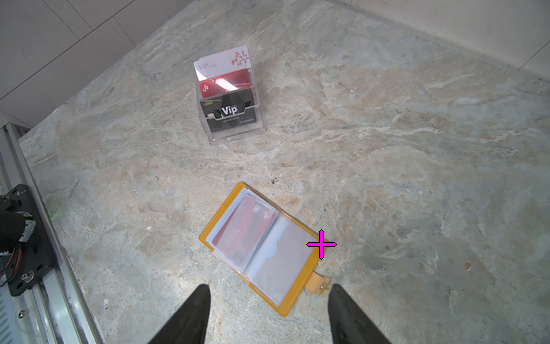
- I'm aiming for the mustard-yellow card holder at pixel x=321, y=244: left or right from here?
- right
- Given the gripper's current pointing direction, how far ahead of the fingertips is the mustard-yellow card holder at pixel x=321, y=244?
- 13.8 cm
